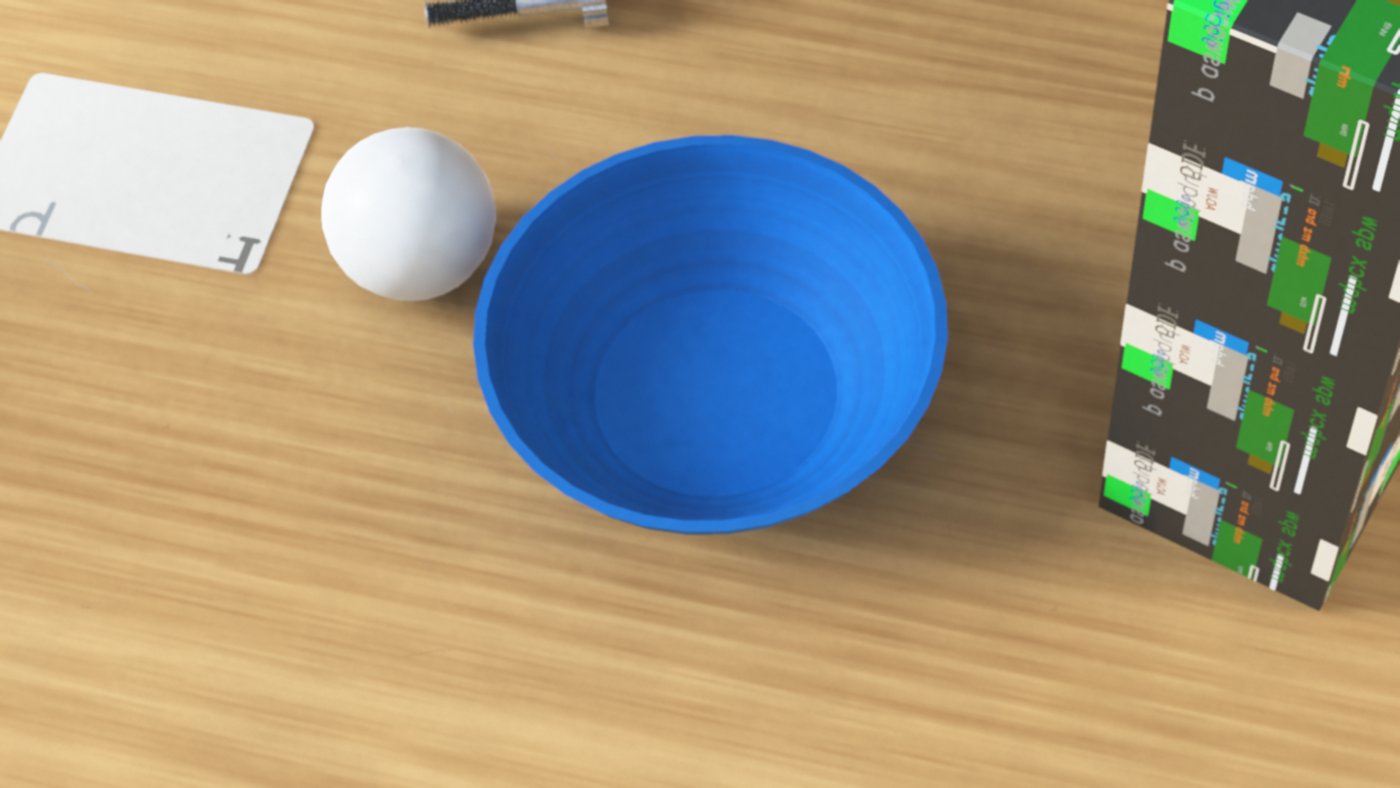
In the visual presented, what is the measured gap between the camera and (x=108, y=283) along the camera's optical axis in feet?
2.45

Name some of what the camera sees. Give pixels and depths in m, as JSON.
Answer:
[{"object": "card", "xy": [147, 172], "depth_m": 0.766}, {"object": "bolt", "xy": [511, 7], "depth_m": 0.778}]

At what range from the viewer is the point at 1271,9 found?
524mm

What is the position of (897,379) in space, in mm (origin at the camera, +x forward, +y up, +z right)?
(695, 4, 50)

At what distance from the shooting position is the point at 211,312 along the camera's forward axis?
74.1cm

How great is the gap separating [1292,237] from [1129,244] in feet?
0.57

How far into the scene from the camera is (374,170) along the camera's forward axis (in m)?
0.71

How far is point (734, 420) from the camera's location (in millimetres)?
709

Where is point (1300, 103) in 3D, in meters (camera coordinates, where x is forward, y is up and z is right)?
(0.529, 0.056, 0.116)

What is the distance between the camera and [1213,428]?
2.085ft

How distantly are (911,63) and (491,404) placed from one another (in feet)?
0.57

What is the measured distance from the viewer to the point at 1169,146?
0.56 metres

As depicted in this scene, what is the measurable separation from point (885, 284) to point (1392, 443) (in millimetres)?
135

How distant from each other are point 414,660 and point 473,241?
11.2 cm

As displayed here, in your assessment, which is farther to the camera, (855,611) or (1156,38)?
(1156,38)

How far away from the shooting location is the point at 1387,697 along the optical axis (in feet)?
2.17

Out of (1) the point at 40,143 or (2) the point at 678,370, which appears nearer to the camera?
(2) the point at 678,370
